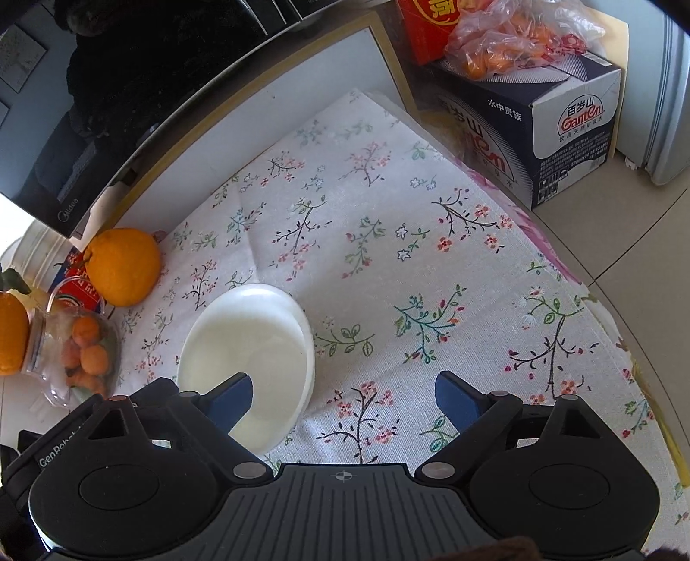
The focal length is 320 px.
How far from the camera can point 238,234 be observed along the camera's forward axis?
12.33 inches

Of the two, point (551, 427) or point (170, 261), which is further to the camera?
point (170, 261)

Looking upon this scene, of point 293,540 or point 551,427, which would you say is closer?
point 293,540

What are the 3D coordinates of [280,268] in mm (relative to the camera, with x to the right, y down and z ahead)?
(-54, -26, 267)

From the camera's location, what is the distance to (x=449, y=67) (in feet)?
1.391

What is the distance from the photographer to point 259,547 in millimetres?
37

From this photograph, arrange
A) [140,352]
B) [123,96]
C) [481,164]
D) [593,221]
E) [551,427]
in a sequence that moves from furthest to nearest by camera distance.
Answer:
[481,164] > [593,221] > [140,352] > [123,96] > [551,427]

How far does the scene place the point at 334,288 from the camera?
238mm

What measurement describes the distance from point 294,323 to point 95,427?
0.143 meters

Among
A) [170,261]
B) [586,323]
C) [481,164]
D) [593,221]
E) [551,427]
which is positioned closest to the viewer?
[551,427]

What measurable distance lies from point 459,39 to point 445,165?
0.334 metres

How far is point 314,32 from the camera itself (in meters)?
0.298

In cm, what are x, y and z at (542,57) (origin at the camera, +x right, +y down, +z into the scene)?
(29.3, -35.8, 30.6)

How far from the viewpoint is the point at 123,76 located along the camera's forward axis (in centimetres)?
20.3

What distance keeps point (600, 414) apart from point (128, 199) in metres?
0.524

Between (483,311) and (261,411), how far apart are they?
6.38 inches

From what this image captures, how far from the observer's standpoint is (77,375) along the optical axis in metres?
0.288

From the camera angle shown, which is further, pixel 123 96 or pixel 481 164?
pixel 481 164

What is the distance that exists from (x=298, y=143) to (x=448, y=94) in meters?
0.346

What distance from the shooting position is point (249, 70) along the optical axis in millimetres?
314

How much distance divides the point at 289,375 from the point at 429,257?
0.419ft

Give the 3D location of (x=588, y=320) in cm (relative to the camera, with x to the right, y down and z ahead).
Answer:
(14.2, 1.2, 14.9)

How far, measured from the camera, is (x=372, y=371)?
200 mm
